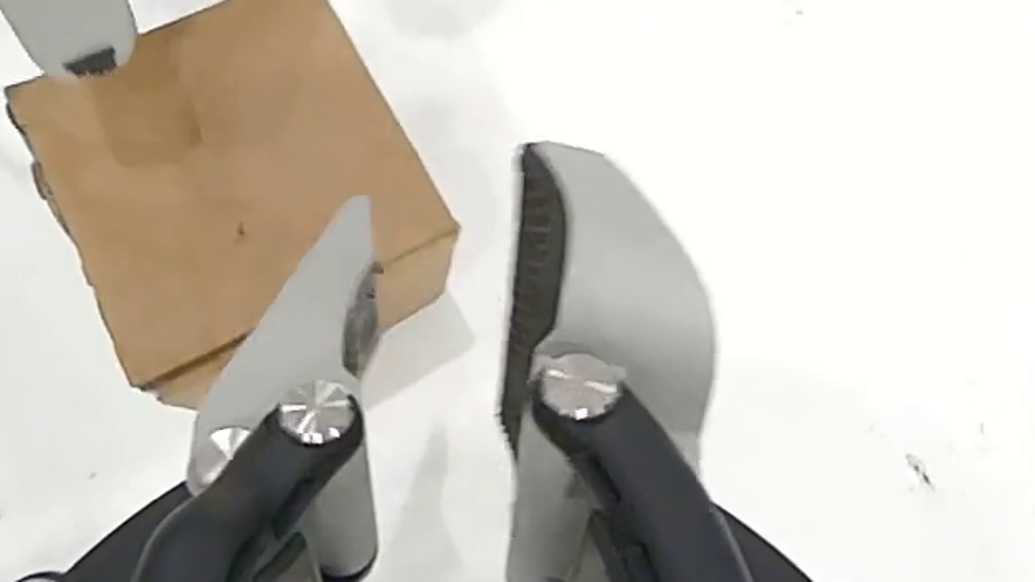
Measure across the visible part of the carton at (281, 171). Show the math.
True size ≈ 7.7 cm
Endpoints: (80, 257), (397, 122)
Apparent size = √((397 - 80)² + (257 - 122)²) = 345 px
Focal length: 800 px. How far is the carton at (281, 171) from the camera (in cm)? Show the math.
Distance = focal length · true size / apparent size = 800 · 7.7 / 345 = 17.9 cm
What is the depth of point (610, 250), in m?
0.107
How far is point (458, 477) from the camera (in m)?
0.245
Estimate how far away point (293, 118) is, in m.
0.193
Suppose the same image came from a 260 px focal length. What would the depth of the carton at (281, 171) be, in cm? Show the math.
Distance = focal length · true size / apparent size = 260 · 7.7 / 345 = 5.8 cm
